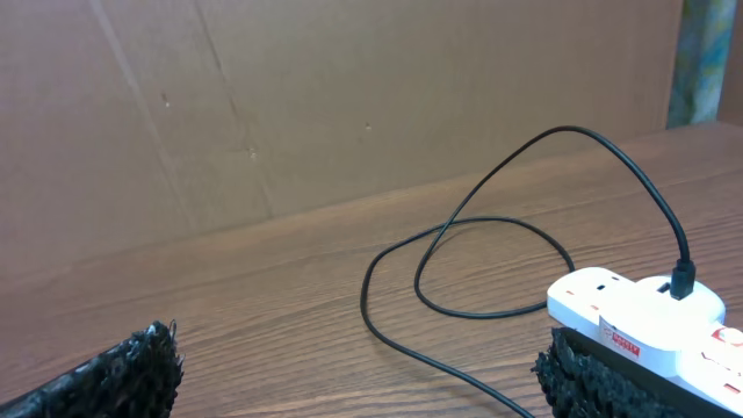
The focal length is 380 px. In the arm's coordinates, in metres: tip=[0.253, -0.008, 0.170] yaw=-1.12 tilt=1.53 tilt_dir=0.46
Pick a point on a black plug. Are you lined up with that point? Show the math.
Black plug: pixel (685, 272)
Spot straight below the gripper: below the image
Gap right in the image ≈ 0.177 m
Gap up in the image ≈ 0.123 m
Image right, in the arm's axes = (cos(yaw), sin(yaw)) = (cos(-1.12), sin(-1.12)) = (0.436, -0.900)
Image up, in the arm's axes = (-sin(yaw), cos(yaw)) = (0.900, 0.436)
Move = gap right · image right + gap up · image up = 0.177 · (0.436, -0.900) + 0.123 · (0.900, 0.436) = (0.188, -0.106) m
New position = tip + move = (0.253, -0.008) + (0.188, -0.106) = (0.441, -0.114) m
Length of the move = √(0.188² + (-0.106)²) = 0.216 m
Lined up (within 0.02 m)? 0.216 ≥ 0.02, so no
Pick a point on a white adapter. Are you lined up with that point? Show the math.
White adapter: pixel (664, 331)
Spot straight below the gripper: below the image
Gap right in the image ≈ 0.153 m
Gap up in the image ≈ 0.100 m
Image right, in the arm's axes = (cos(yaw), sin(yaw)) = (cos(-1.12), sin(-1.12)) = (0.436, -0.900)
Image up, in the arm's axes = (-sin(yaw), cos(yaw)) = (0.900, 0.436)
Move = gap right · image right + gap up · image up = 0.153 · (0.436, -0.900) + 0.100 · (0.900, 0.436) = (0.157, -0.094) m
New position = tip + move = (0.253, -0.008) + (0.157, -0.094) = (0.410, -0.102) m
Length of the move = √(0.157² + (-0.094)²) = 0.183 m
Lined up (within 0.02 m)? 0.183 ≥ 0.02, so no
